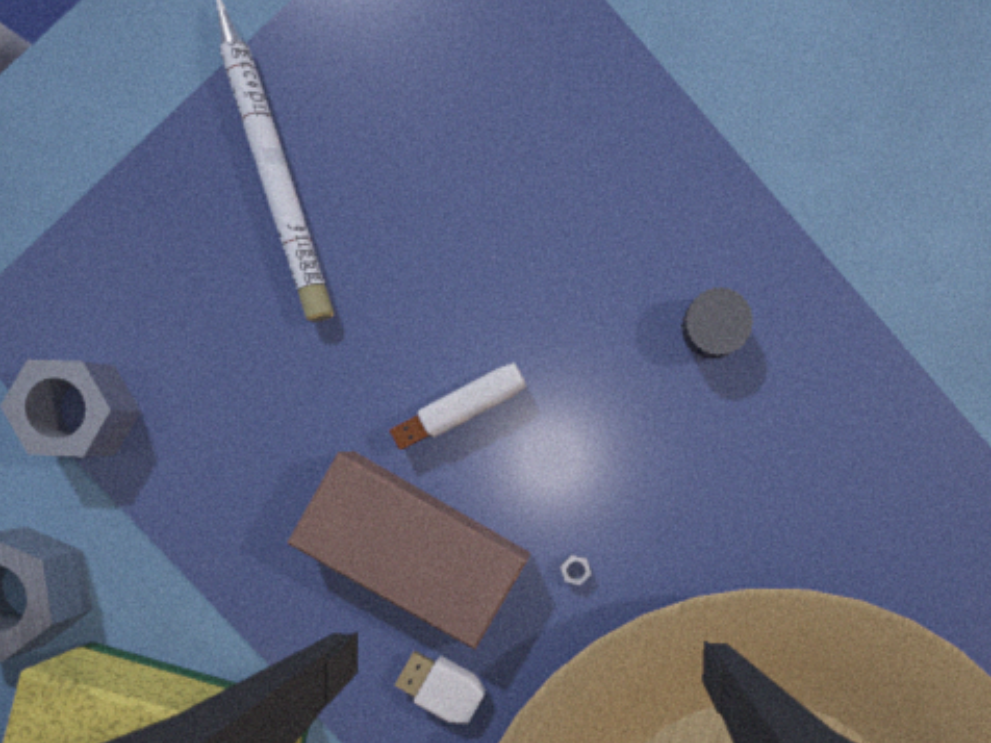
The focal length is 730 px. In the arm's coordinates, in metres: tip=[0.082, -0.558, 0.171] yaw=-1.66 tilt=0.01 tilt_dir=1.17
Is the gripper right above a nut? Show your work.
Nut: at (583, 562)
Where the gripper would land: (553, 573)
Gap right in the picture ≈ 0.012 m
Gap up in the picture ≈ 0.005 m
Picture right, in the arm's axes = (cos(yaw), sin(yaw)) = (cos(-1.66), sin(-1.66)) = (-0.089, -0.996)
Picture up, in the arm's axes = (-sin(yaw), cos(yaw)) = (0.996, -0.089)
Move = gap right * picture right + gap up * picture up = 0.012 * (-0.089, -0.996) + 0.005 * (0.996, -0.089) = (0.004, -0.012) m
Target = tip + move = (0.082, -0.558) + (0.004, -0.012) = (0.086, -0.570) m
Distance to move = sqrt(0.004^2 + (-0.012)^2) = 0.013 m
Lined up (within 0.02 m)? 0.013 < 0.02, so yes
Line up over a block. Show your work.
Block: at (409, 548)
Where the gripper would land: (553, 573)
Gap right in the picture ≈ -0.048 m
Gap up in the picture ≈ 0.011 m
Picture right, in the arm's axes = (cos(yaw), sin(yaw)) = (cos(-1.66), sin(-1.66)) = (-0.089, -0.996)
Picture up, in the arm's axes = (-sin(yaw), cos(yaw)) = (0.996, -0.089)
Move = gap right * picture right + gap up * picture up = -0.048 * (-0.089, -0.996) + 0.011 * (0.996, -0.089) = (0.015, 0.047) m
Target = tip + move = (0.082, -0.558) + (0.015, 0.047) = (0.097, -0.511) m
Distance to move = sqrt(0.015^2 + 0.047^2) = 0.049 m
Lined up before moving (within 0.02 m)? 0.049 >= 0.02, so no
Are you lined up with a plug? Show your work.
Plug: at (442, 687)
Where the gripper would land: (553, 573)
Gap right in the picture ≈ -0.038 m
Gap up in the picture ≈ -0.041 m
Picture right, in the arm's axes = (cos(yaw), sin(yaw)) = (cos(-1.66), sin(-1.66)) = (-0.089, -0.996)
Picture up, in the arm's axes = (-sin(yaw), cos(yaw)) = (0.996, -0.089)
Move = gap right * picture right + gap up * picture up = -0.038 * (-0.089, -0.996) + (-0.041) * (0.996, -0.089) = (-0.037, 0.041) m
Target = tip + move = (0.082, -0.558) + (-0.037, 0.041) = (0.045, -0.517) m
Distance to move = sqrt((-0.037)^2 + 0.041^2) = 0.055 m
Lined up (within 0.02 m)? 0.055 >= 0.02, so no
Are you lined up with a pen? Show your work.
Pen: at (273, 171)
Where the gripper would land: (553, 573)
Gap right in the picture ≈ -0.099 m
Gap up in the picture ≈ 0.138 m
Picture right, in the arm's axes = (cos(yaw), sin(yaw)) = (cos(-1.66), sin(-1.66)) = (-0.089, -0.996)
Picture up, in the arm's axes = (-sin(yaw), cos(yaw)) = (0.996, -0.089)
Move = gap right * picture right + gap up * picture up = -0.099 * (-0.089, -0.996) + 0.138 * (0.996, -0.089) = (0.146, 0.086) m
Target = tip + move = (0.082, -0.558) + (0.146, 0.086) = (0.228, -0.472) m
Distance to move = sqrt(0.146^2 + 0.086^2) = 0.169 m
Lined up (within 0.02 m)? 0.169 >= 0.02, so no
